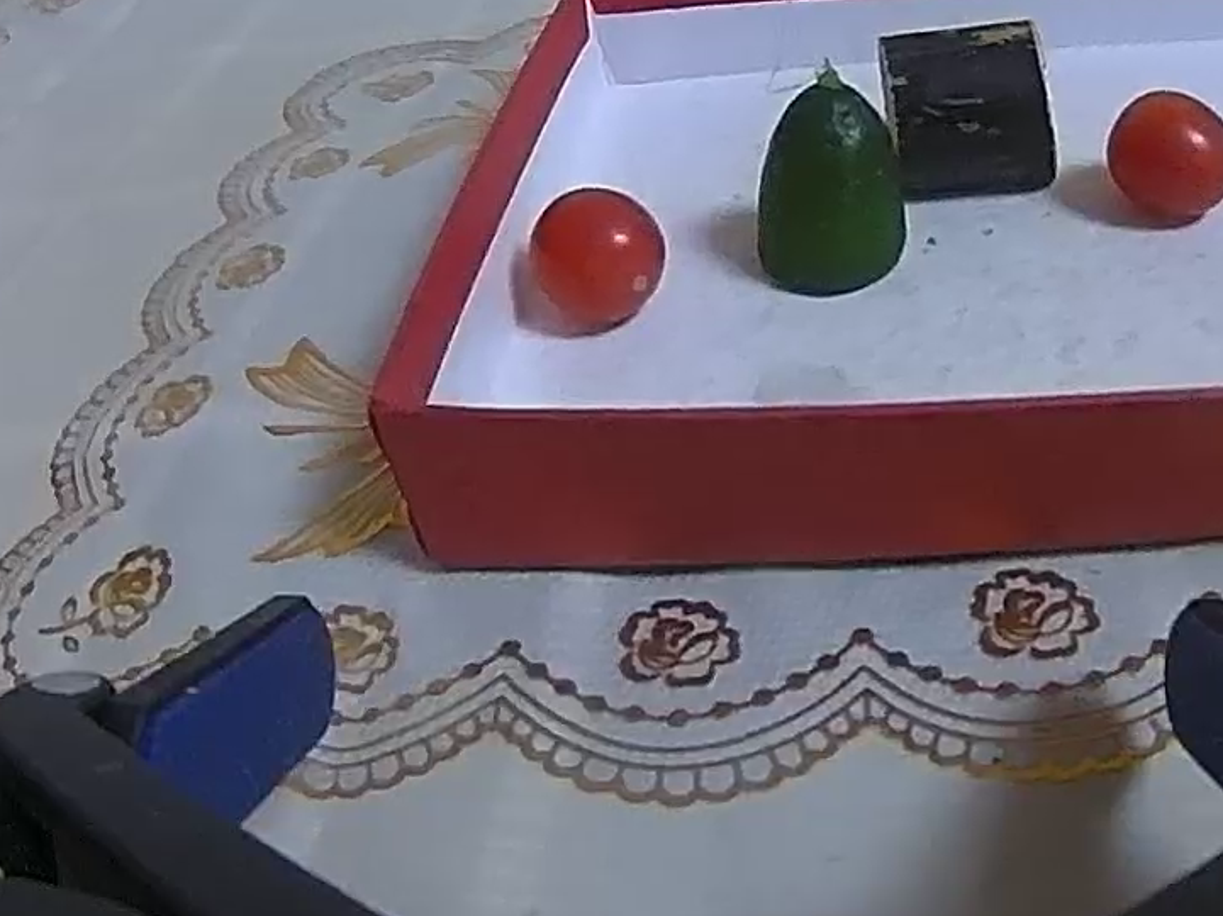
Query: If someone said the green fruit seen at [828, 189] is to the right of the small red tomato seen at [592, 243] in this photo, would they be right?
Result: Yes
Query: For someone behind the camera facing the same way, is the red-walled tray seen at [977, 448] on their right-hand side?
Result: Yes
Query: After an up-down flip of the picture, where would the green fruit seen at [828, 189] sit relative to the small red tomato seen at [592, 243]: left or right?
Result: Right
